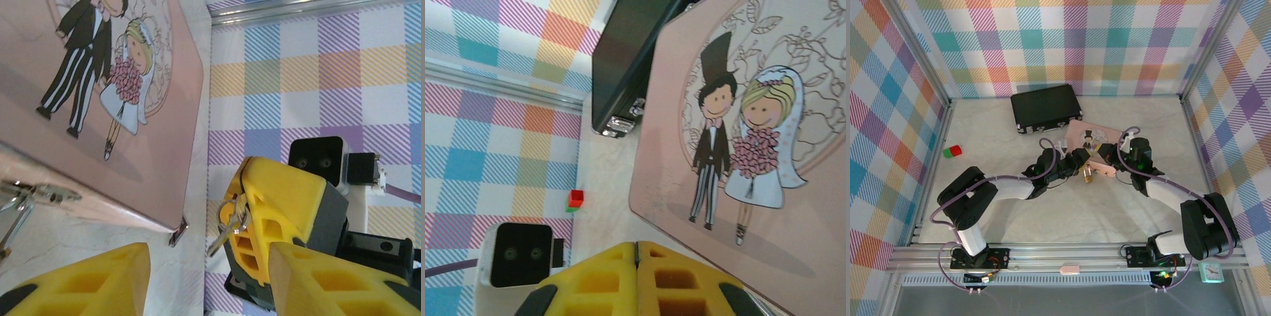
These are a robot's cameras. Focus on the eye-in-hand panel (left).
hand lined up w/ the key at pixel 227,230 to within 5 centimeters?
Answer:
yes
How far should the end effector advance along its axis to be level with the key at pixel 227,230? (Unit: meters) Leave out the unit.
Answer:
0.032
